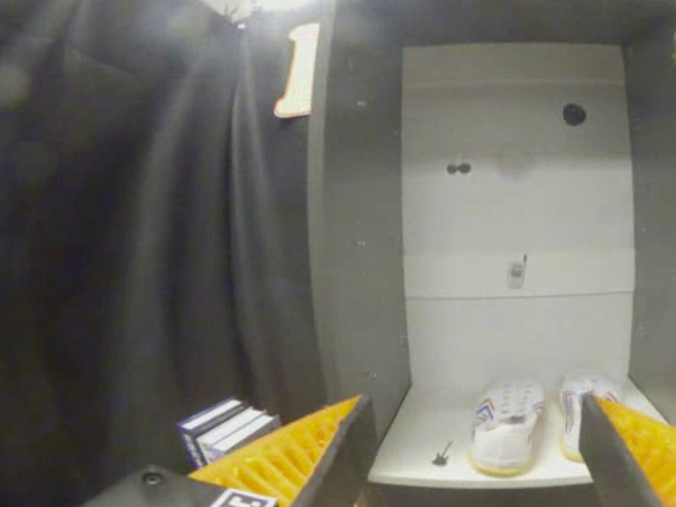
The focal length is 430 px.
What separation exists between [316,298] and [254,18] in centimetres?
107.1

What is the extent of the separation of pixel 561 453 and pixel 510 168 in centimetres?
45.6

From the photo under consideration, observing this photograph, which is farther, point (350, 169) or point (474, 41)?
point (474, 41)

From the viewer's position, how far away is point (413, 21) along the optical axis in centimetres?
50.0

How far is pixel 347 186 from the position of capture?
45.0cm

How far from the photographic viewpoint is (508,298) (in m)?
0.59

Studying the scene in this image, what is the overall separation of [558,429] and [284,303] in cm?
74.6

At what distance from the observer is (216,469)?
0.342 feet

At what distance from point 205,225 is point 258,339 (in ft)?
1.14

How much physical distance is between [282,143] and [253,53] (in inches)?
13.34

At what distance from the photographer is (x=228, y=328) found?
1070mm

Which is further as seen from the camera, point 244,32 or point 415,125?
point 244,32

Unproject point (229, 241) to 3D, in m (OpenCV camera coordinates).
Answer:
(-0.284, -0.031, 1.095)

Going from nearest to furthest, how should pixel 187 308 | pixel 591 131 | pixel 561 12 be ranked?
pixel 561 12 → pixel 591 131 → pixel 187 308

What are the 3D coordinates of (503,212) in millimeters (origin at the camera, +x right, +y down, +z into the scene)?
(240, -68, 590)

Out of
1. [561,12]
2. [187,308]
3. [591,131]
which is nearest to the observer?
[561,12]

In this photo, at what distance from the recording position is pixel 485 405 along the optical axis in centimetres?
46.5

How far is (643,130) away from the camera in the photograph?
447 mm

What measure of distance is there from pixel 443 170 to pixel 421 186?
1.71 inches

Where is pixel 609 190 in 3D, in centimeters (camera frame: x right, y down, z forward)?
(39.0, -10.6, 52.7)

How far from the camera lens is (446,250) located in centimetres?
62.4

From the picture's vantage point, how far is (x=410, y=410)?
54.3 centimetres

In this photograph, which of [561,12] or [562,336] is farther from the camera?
[562,336]
